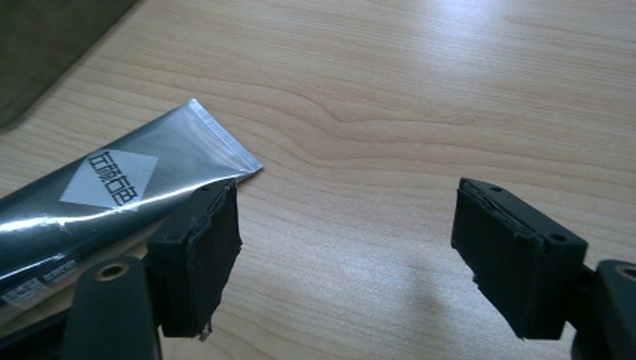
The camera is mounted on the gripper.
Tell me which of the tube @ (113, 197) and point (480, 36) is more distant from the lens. Point (480, 36).
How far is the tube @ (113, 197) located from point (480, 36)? 21.1 centimetres.
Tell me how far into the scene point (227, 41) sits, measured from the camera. 21.0 centimetres.
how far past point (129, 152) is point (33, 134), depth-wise 3.7 centimetres.
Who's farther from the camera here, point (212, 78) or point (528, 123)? Point (212, 78).
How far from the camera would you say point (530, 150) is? 15.1 centimetres.
